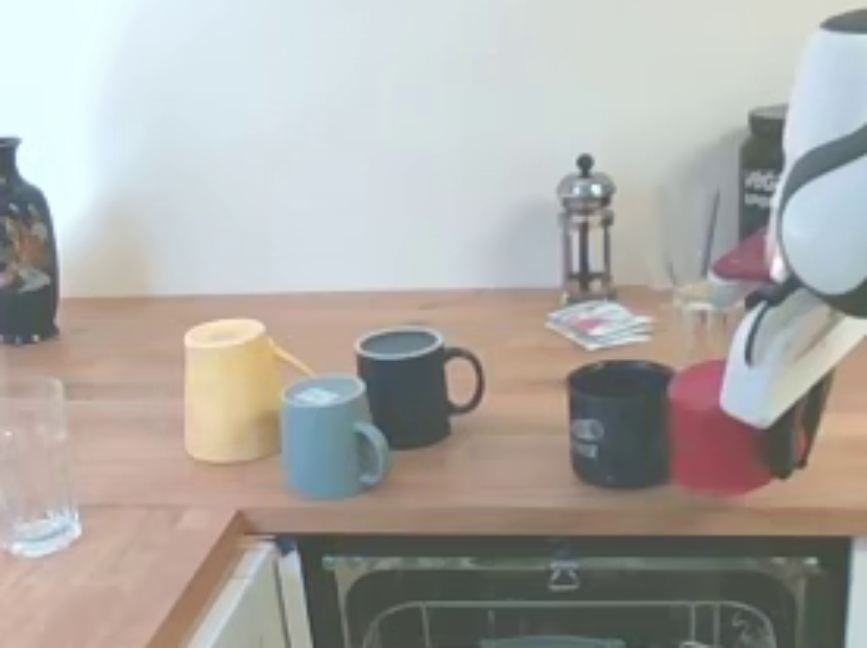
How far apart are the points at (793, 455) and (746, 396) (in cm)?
12.8
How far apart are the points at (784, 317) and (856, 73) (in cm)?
15.8
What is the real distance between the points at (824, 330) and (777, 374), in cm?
7.0
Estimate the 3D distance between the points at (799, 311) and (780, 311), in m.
0.014
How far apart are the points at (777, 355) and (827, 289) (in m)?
0.116
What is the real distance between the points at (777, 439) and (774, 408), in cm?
10.5
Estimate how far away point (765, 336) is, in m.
0.809
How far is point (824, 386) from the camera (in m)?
0.922
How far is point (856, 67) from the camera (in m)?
0.738
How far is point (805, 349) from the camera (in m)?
0.846
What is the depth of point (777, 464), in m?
0.953
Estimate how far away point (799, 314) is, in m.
0.816
